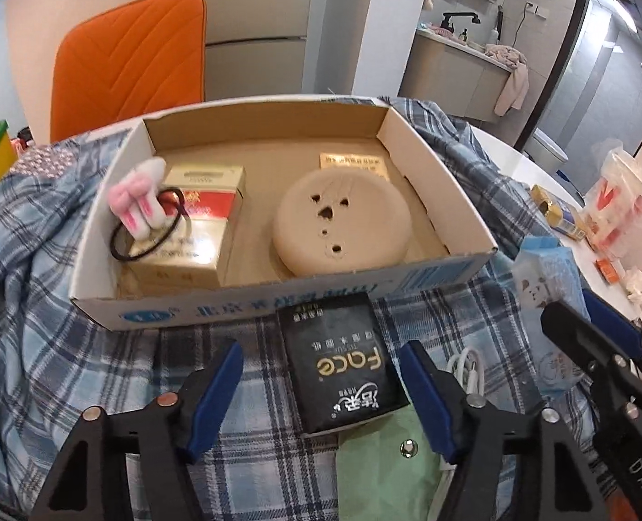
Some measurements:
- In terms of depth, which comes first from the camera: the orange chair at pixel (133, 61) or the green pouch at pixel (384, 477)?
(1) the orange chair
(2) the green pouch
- (2)
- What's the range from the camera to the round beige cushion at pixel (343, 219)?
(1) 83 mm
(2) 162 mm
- (2)
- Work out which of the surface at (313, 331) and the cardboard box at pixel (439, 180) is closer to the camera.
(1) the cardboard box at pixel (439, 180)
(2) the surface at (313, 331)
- (2)
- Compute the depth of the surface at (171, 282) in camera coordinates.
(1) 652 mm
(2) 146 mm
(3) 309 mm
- (2)
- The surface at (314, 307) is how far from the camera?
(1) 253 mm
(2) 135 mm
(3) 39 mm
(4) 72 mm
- (2)
